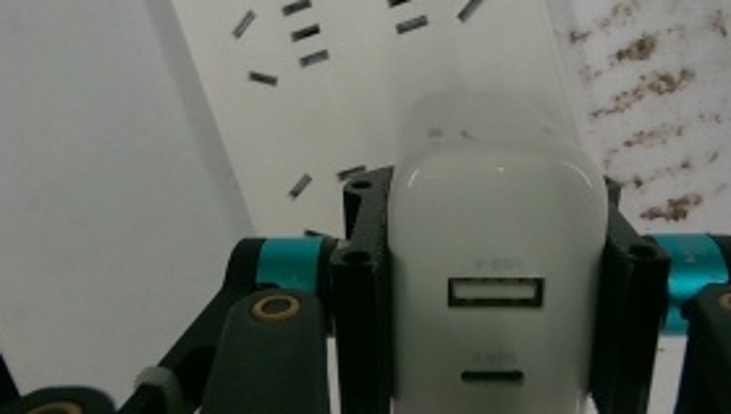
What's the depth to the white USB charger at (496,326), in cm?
8.4 cm
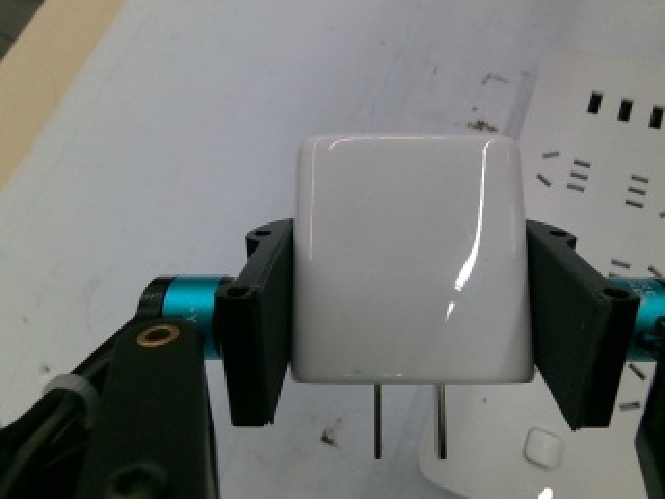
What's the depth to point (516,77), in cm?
25.1 cm
